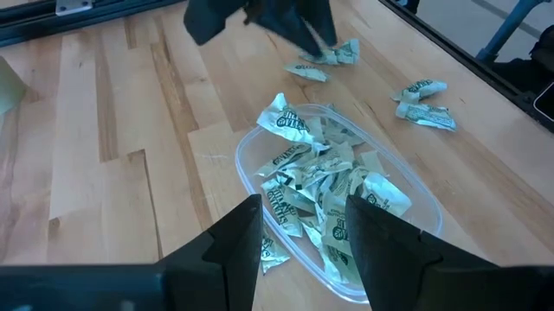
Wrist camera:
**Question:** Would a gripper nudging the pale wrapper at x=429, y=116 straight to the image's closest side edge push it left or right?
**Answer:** Right

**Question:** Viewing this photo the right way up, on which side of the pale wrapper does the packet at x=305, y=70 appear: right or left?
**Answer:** Left

